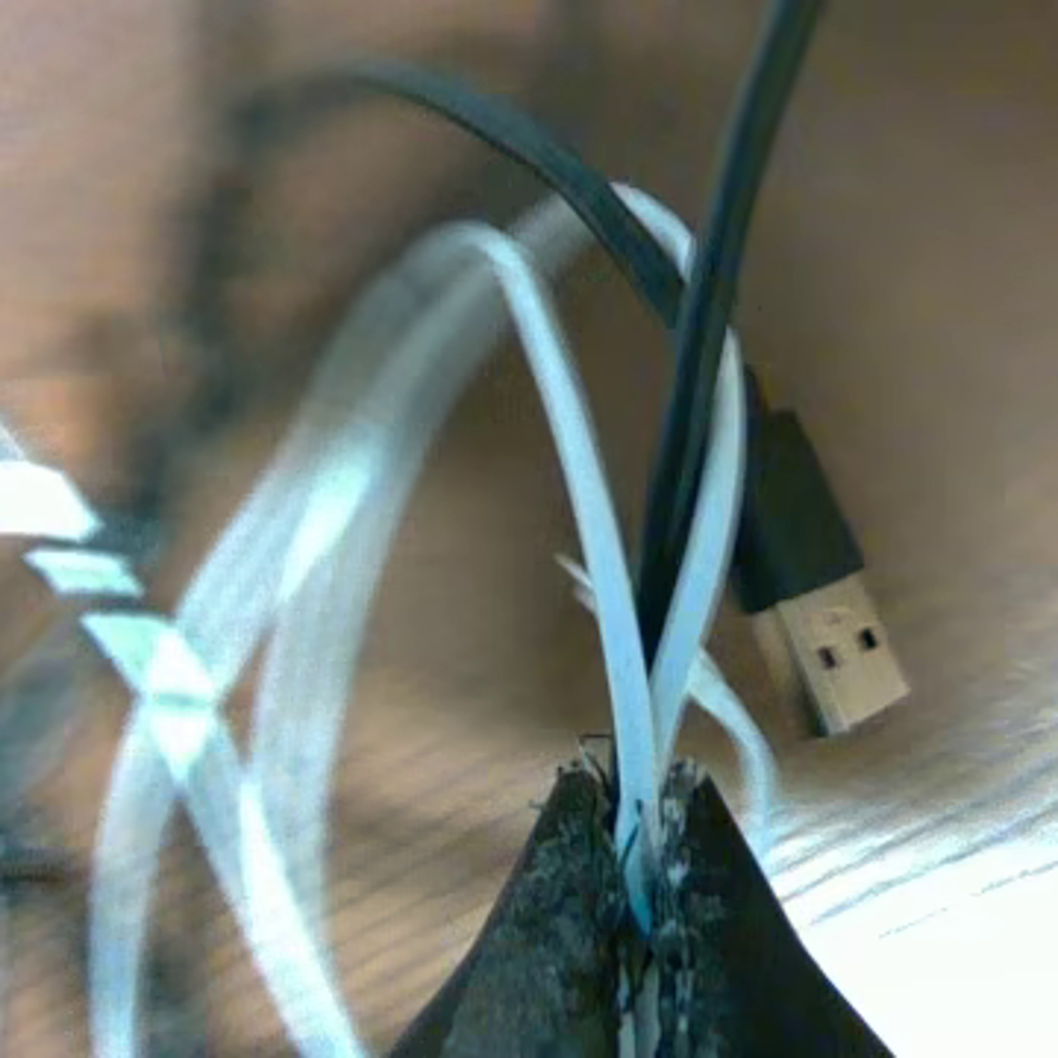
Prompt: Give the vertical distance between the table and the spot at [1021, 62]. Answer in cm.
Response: 0.0cm

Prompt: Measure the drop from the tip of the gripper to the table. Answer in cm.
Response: 5.4cm

